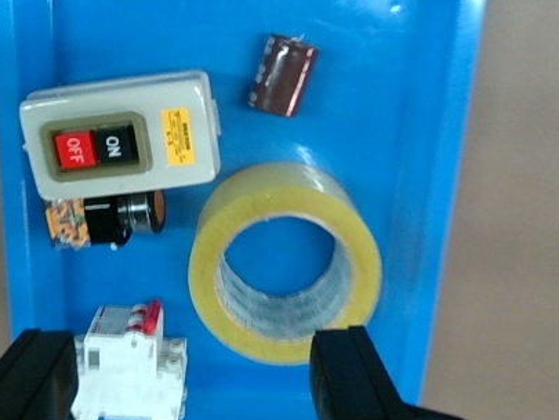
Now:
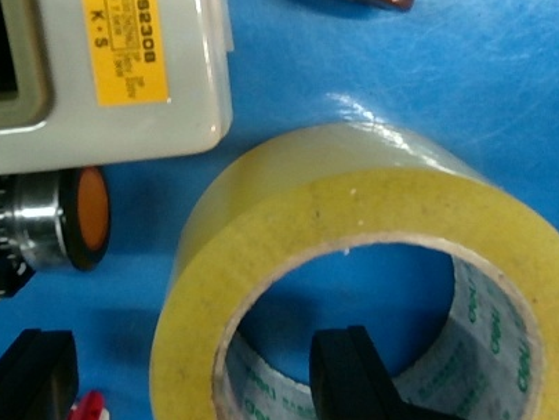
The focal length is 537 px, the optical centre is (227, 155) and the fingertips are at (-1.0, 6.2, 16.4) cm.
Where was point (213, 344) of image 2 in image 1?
[214, 260]
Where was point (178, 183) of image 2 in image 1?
[197, 193]
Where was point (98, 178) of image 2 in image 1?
[161, 194]
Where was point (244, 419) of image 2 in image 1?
[230, 299]
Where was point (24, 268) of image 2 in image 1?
[125, 234]
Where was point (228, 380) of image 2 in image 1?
[222, 279]
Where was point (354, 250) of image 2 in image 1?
[270, 220]
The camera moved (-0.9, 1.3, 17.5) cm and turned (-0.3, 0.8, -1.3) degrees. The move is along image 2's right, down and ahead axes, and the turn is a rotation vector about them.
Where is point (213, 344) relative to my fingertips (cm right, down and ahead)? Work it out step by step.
Match in image 1: (214, 260)
Lens distortion: small
Corrected for the turn = (214, 260) rotated by (0.3, -0.8, 1.3) degrees = (204, 257)
Shift in y = 257 − 344 = -87 px
Pixels from centre = 257 − 155 = 102 px
Depth = (focal length × move down − pixels from centre × move ahead) / shift = (537 × 1.3 − 102 × 17.5) / (-87) = (698.1 − 1785) / (-87) = -1086.9 / (-87) = 12.5 cm
Right of the camera = (x − centre x) × depth / focal length = (213 − 227) × 12.5 / 537 = -0.3 cm
Down from the camera = (y − centre y) × depth / focal length = (344 − 155) × 12.5 / 537 = 4.4 cm
From the fingertips = (right, down, depth) − fingertips = (-0.3, 4.4, 12.5) − (-1.0, 6.2, 16.4) = (0.7, -1.8, -3.9) cm
Between the fingers? no
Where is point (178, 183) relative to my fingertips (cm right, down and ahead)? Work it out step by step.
Match in image 1: (197, 193)
Lens distortion: small
Corrected for the turn = (197, 193) rotated by (0.3, -0.8, 1.3) degrees = (189, 189)
Shift in x = 189 − 178 = 11 px
Pixels from centre = 189 − 227 = -38 px
Depth = (focal length × move right − pixels from centre × move ahead) / shift = (537 × (-0.9) − (-38) × 17.5) / 11 = (-483.3 − (-665)) / 11 = 181.7 / 11 = 16.5 cm
Right of the camera = (x − centre x) × depth / focal length = (178 − 227) × 16.5 / 537 = -1.5 cm
Down from the camera = (y − centre y) × depth / focal length = (183 − 155) × 16.5 / 537 = 0.9 cm
From the fingertips = (right, down, depth) − fingertips = (-1.5, 0.9, 16.5) − (-1.0, 6.2, 16.4) = (-0.5, -5.3, 0.1) cm
Between the fingers? no
